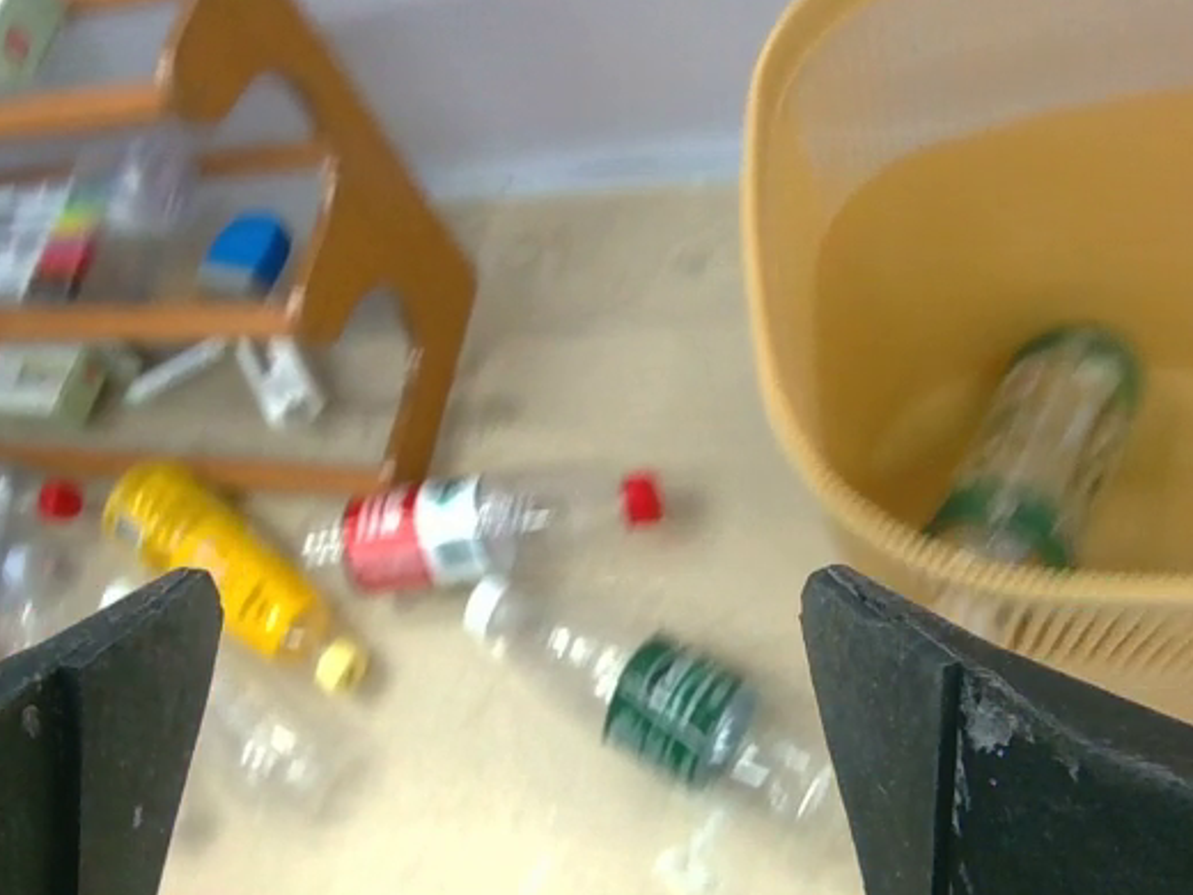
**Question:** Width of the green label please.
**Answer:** 5.8 centimetres

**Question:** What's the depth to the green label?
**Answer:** 49.2 centimetres

